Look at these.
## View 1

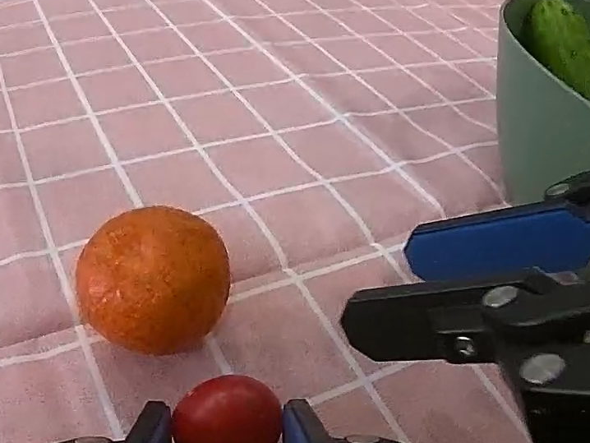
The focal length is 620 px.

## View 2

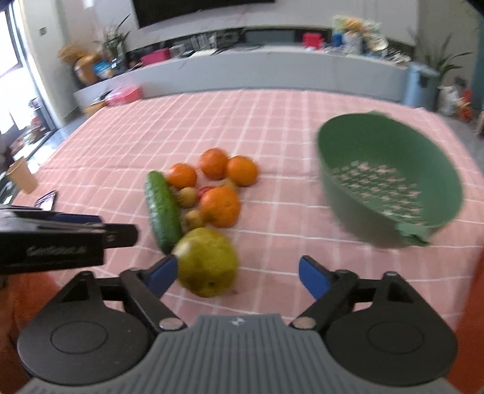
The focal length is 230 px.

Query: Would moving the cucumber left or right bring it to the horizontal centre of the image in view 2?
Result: right
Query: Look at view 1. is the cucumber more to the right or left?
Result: right
